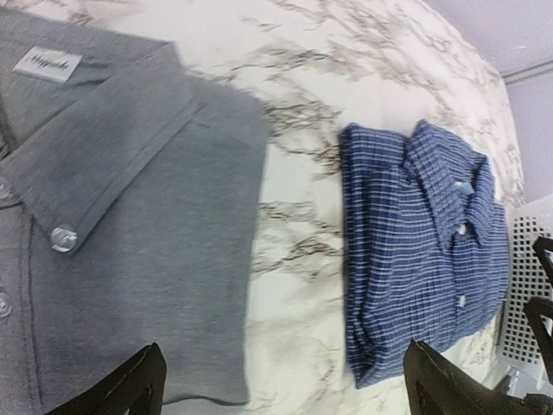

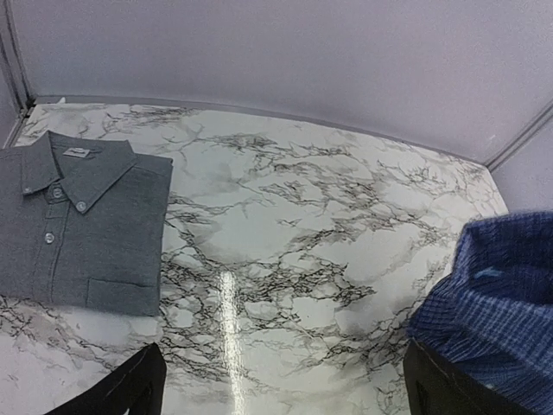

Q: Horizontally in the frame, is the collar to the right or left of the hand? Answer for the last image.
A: left
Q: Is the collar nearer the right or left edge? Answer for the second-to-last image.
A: right
